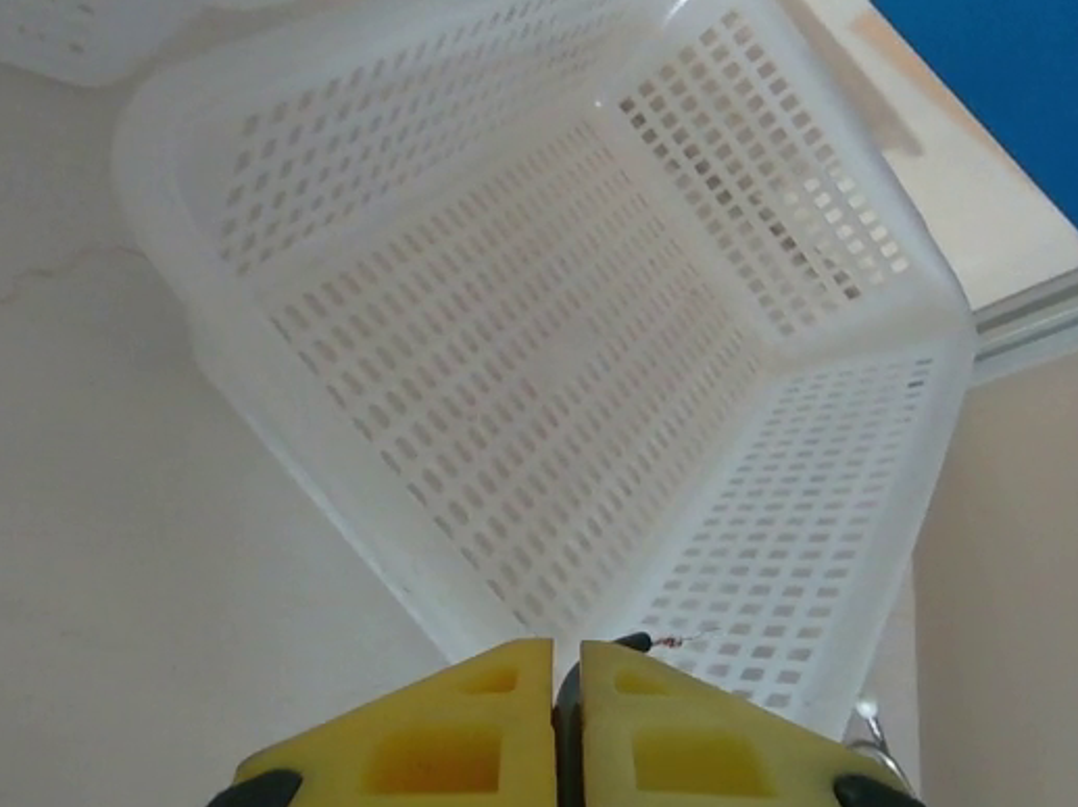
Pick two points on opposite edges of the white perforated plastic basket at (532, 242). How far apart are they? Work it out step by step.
True size ~ 26.5 cm
Opposite edges: (371, 6), (845, 718)
Apparent size = sqrt((845 - 371)**2 + (718 - 6)**2) = 855 px
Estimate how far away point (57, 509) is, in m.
0.240
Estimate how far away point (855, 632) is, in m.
0.282
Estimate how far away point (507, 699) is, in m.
0.076
